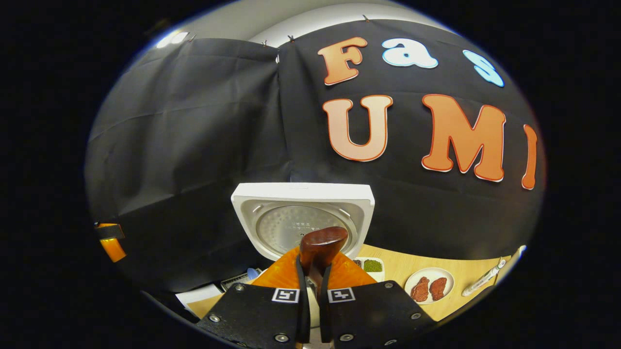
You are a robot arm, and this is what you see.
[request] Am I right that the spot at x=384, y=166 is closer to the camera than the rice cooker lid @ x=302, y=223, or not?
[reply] No.
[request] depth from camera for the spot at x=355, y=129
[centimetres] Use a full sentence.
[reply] Seen from the camera, the spot at x=355, y=129 lies at a depth of 60.4 centimetres.
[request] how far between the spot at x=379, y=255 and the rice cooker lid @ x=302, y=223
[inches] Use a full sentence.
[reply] In the real scene, the spot at x=379, y=255 and the rice cooker lid @ x=302, y=223 are separated by 18.7 inches, point to point.
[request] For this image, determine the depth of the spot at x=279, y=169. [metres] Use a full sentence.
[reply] From the lens, the spot at x=279, y=169 is about 0.822 metres away.
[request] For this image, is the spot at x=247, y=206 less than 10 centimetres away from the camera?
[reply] No.
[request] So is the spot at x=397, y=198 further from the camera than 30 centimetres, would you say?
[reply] Yes.
